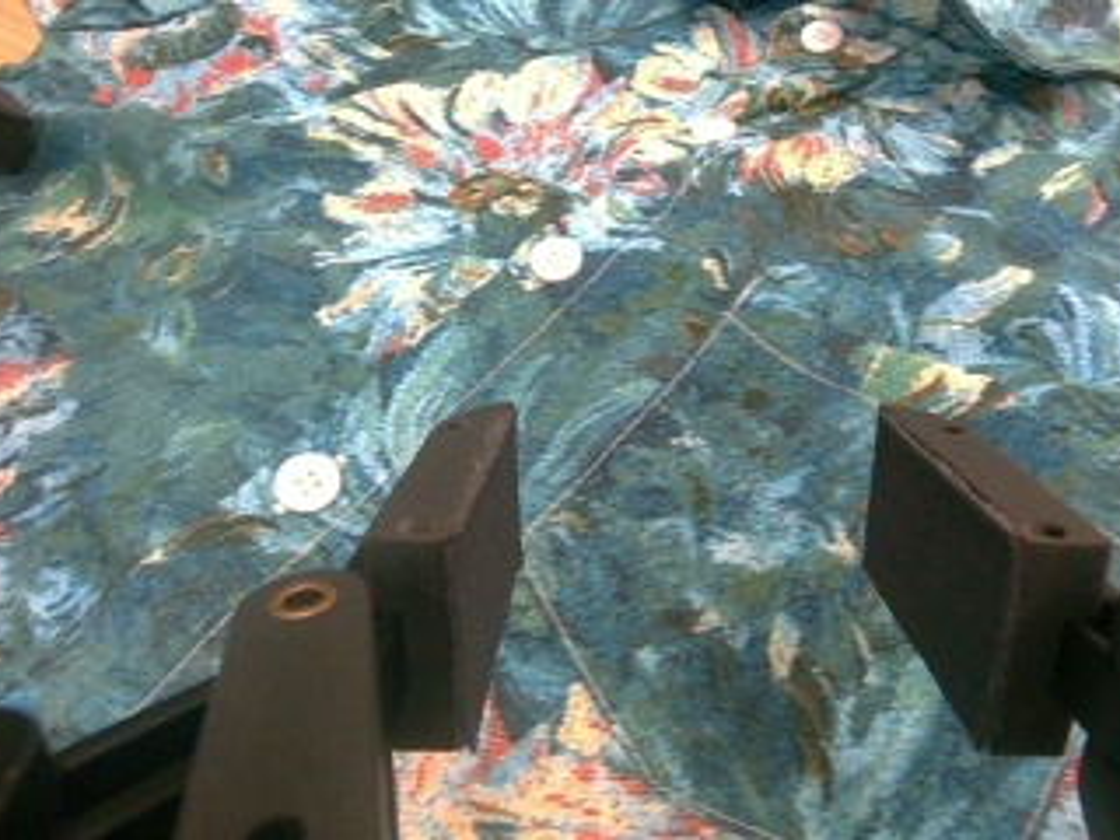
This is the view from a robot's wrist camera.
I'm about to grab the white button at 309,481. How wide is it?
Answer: 0.015 meters
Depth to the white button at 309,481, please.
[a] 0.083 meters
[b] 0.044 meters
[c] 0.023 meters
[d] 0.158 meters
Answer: d
